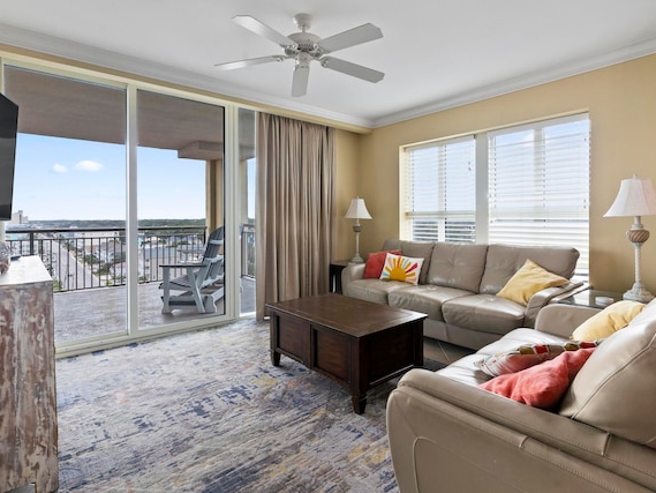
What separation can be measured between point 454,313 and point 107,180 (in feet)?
11.0

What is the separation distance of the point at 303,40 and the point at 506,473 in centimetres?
261

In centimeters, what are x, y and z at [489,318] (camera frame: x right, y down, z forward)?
(125, 55, 292)

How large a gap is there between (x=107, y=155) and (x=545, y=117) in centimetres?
411

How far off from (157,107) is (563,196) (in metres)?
4.01

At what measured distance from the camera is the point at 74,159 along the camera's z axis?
11.3 ft

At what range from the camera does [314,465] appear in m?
1.81

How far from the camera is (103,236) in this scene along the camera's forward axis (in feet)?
13.5

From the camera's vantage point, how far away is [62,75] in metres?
3.30

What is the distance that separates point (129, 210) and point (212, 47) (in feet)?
5.44

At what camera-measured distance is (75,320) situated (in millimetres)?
3951

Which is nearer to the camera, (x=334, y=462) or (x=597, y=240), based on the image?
(x=334, y=462)

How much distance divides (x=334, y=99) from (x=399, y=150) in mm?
1121

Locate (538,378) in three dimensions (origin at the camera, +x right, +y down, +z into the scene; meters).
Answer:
(0.60, 0.38, 1.07)

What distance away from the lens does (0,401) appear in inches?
61.2

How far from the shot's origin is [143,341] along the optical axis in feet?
12.1

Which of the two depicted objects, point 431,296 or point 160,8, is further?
point 431,296

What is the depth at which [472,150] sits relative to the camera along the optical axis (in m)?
4.25

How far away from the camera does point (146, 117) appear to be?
12.3ft

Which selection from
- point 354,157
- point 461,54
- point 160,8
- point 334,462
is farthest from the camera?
point 354,157

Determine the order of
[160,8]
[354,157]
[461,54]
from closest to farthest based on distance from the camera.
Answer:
[160,8]
[461,54]
[354,157]

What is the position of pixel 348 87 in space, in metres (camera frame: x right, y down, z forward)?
(0.22, -1.63, 3.90)
